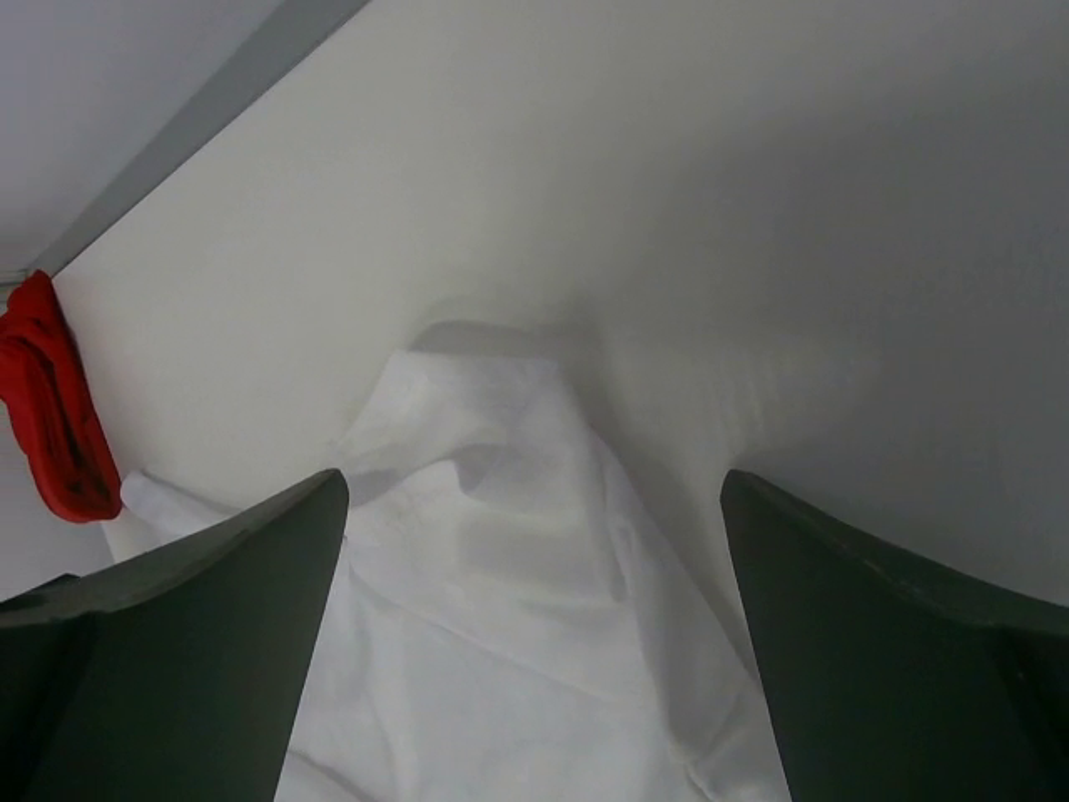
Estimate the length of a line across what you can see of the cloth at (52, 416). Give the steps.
Actual size ≈ 21.6 cm
Endpoints: (12, 292), (87, 521)
Apparent size = √((87 - 12)² + (521 - 292)²) = 241 px
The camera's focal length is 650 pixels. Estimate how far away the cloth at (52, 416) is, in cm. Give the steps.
Depth = focal length · actual size / apparent size = 650 · 21.6 / 241 = 58.3 cm
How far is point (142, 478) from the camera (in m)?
0.521
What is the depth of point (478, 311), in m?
0.204
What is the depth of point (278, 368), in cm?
30.7
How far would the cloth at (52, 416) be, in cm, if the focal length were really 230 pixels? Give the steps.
Depth = focal length · actual size / apparent size = 230 · 21.6 / 241 = 20.6 cm
